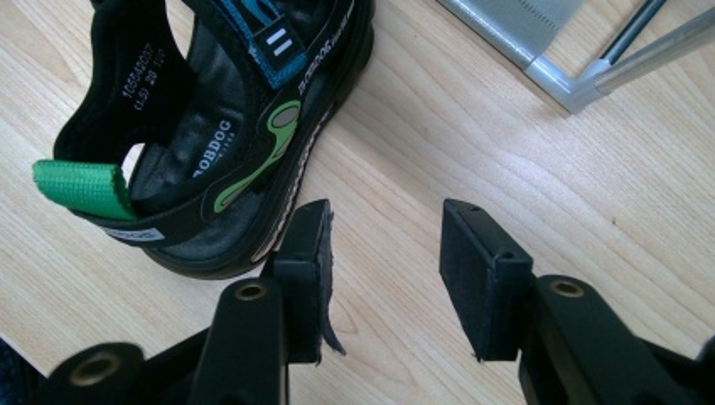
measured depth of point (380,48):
19.3 centimeters
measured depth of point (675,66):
19.4 centimeters
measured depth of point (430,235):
18.9 centimeters
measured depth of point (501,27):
18.8 centimeters
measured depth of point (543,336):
6.4 centimeters
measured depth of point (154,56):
14.0 centimeters
